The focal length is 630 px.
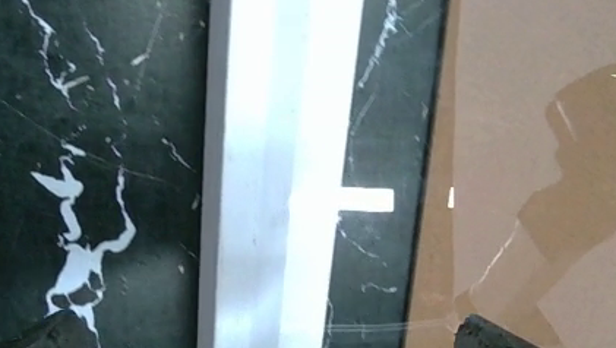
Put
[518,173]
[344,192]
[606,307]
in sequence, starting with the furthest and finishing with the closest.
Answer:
1. [606,307]
2. [518,173]
3. [344,192]

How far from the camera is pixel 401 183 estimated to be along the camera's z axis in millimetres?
211

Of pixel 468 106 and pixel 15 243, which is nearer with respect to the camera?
pixel 15 243

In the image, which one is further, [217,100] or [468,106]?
[468,106]

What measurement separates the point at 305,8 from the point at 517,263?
122 millimetres

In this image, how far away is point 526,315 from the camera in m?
0.243

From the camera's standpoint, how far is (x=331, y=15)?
188 mm

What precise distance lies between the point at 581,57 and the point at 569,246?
0.069m

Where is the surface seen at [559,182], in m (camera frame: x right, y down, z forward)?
(0.090, 0.003, 0.231)

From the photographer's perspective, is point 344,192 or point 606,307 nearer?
point 344,192

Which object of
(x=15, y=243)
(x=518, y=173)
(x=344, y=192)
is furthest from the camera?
(x=518, y=173)

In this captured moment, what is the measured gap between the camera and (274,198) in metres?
0.193

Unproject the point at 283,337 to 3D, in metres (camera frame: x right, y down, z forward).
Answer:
(-0.008, 0.055, 0.208)

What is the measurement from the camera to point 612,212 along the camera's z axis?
244 millimetres

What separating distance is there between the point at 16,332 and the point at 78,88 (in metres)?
0.075

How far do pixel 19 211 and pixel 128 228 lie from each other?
0.030m

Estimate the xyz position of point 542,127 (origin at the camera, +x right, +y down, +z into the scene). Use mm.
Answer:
(79, -15, 222)

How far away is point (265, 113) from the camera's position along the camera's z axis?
186 millimetres

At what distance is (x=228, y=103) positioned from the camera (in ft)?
0.595

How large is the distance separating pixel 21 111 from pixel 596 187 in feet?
0.644

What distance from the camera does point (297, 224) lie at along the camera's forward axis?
0.655 ft

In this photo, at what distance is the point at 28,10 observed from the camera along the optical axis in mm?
163

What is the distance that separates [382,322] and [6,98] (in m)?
0.140
